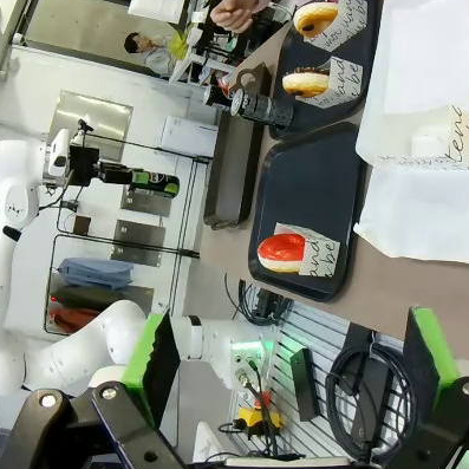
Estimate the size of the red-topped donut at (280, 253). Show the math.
Actual span ≈ 5.6 cm
Opposite edges: (281, 234), (281, 272)
Span in pixels = 272 − 234 = 38 px
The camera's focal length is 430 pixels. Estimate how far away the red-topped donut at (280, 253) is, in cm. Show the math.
Depth = focal length × actual span / span in pixels = 430 × 5.6 / 38 = 63.4 cm
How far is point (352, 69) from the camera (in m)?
0.607
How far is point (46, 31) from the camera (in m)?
3.728
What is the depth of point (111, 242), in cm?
402.7
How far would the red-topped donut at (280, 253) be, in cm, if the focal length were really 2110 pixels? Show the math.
Depth = focal length × actual span / span in pixels = 2110 × 5.6 / 38 = 310.9 cm
